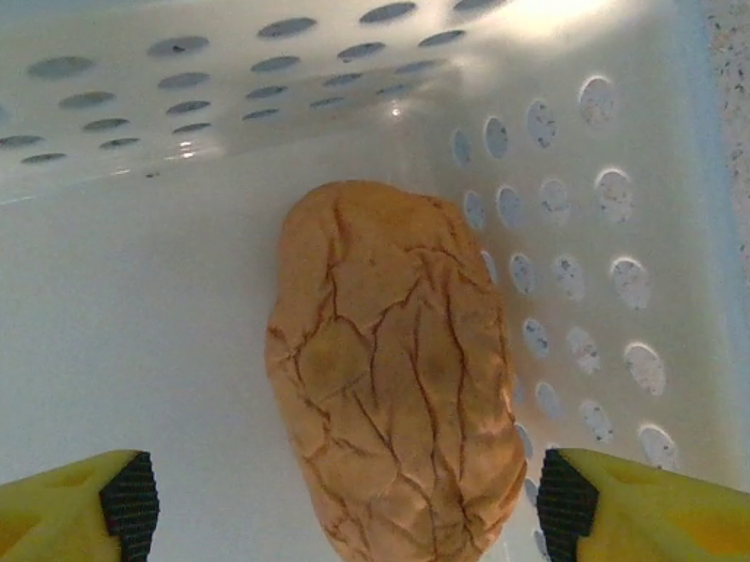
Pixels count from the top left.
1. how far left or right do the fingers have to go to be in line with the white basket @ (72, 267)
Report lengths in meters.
left by 0.064
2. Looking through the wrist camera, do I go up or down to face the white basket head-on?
up
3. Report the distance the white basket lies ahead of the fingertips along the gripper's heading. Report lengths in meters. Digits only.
0.051
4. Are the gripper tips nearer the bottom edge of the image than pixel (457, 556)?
no
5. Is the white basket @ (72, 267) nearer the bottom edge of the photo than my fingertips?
no
